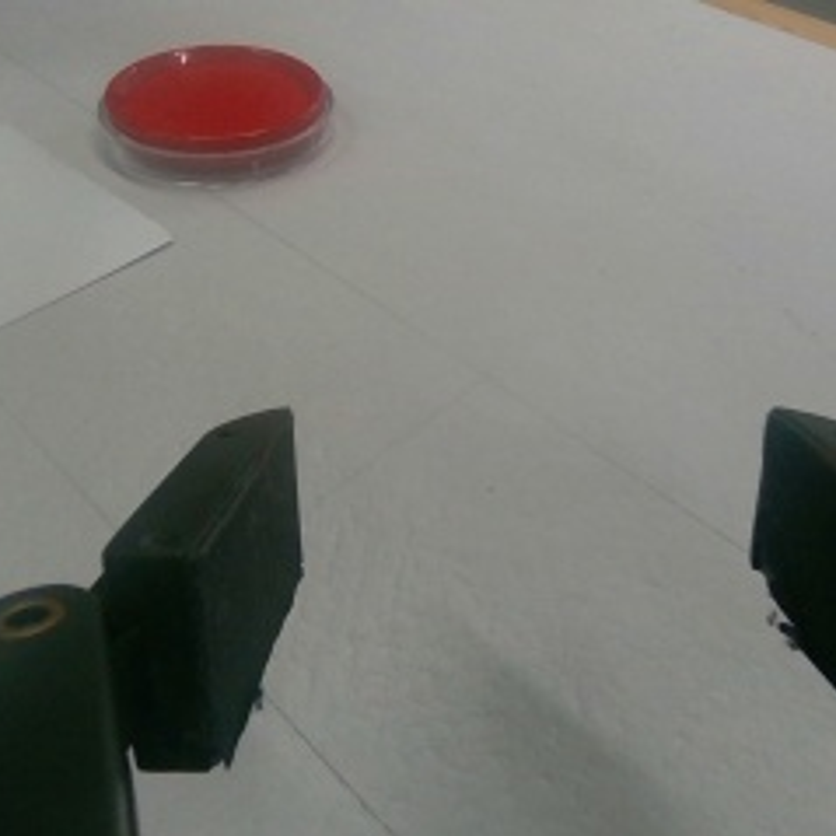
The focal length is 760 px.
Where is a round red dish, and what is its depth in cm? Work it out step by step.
Position in the image: (208, 99)
Edges: (106, 101), (327, 101)
Size in pixels = 327 − 106 = 221 px
True size ≈ 7.4 cm
Depth = focal length × true size / size in pixels = 760 × 7.4 / 221 = 25.4 cm
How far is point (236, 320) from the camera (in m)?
0.208
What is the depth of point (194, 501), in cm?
7.4
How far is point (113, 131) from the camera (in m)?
0.250
